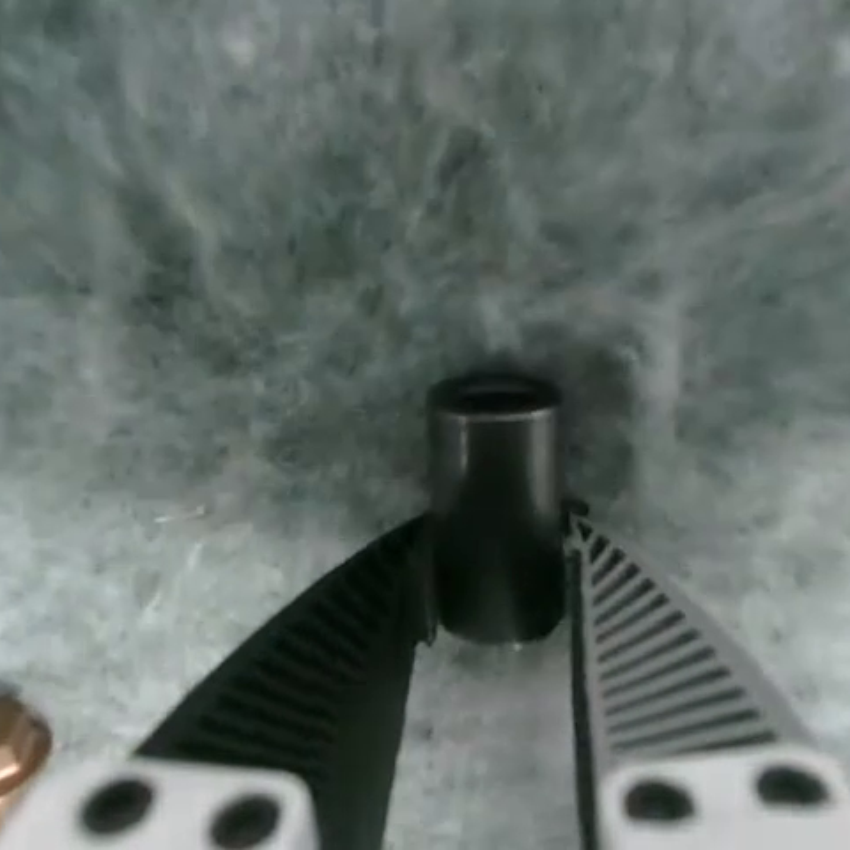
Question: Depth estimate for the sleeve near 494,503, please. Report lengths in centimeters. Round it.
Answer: 11 centimeters

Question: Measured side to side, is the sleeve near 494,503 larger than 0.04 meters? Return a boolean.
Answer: false

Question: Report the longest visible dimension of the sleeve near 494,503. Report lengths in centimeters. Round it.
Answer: 4 centimeters

